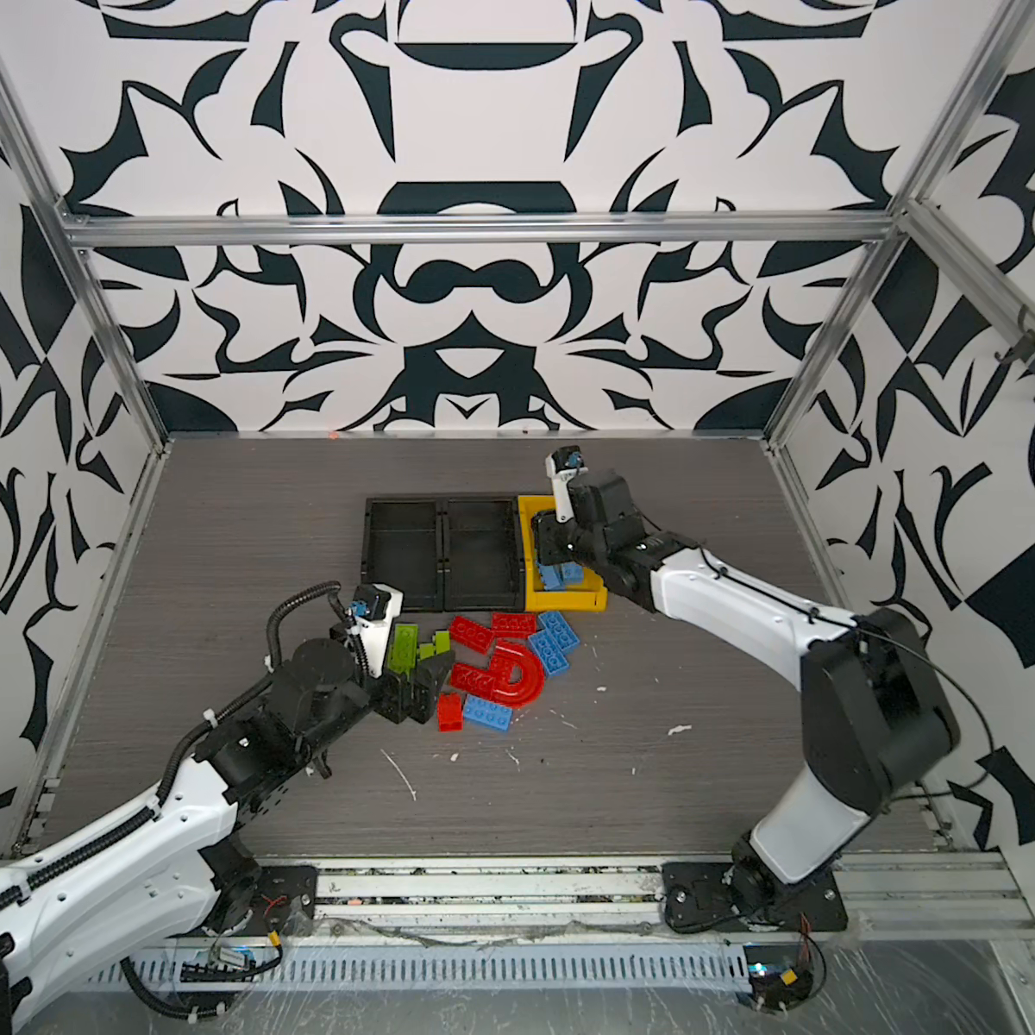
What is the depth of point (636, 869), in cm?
79.0
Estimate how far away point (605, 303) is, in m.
1.076
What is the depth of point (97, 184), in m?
0.919
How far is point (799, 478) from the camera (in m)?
1.241
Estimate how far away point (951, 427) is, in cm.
86.9
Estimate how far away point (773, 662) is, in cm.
54.6
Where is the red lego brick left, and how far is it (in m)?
(464, 631), 0.957 m
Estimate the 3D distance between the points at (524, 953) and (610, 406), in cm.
89.3
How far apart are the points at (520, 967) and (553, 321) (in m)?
0.910
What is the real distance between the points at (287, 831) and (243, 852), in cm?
14.1
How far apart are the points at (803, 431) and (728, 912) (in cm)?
85.6
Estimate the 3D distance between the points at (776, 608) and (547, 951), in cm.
47.8
